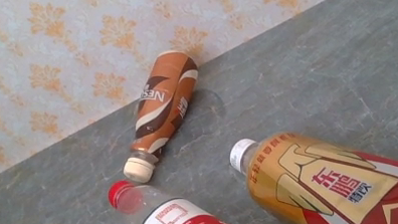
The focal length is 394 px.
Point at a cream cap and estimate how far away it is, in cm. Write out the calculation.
Location: (138, 170)
Edges: (125, 163), (151, 176)
Apparent span = sqrt((151 - 125)**2 + (176 - 163)**2) = 29 px
Real span ~ 3.2 cm
Distance from the camera = focal length * real span / apparent span = 394 * 3.2 / 29 = 43.5 cm
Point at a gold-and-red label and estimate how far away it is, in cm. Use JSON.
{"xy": [353, 210], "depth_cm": 22.9}
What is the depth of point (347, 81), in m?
0.38
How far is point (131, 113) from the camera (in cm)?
58.5
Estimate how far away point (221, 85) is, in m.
0.50
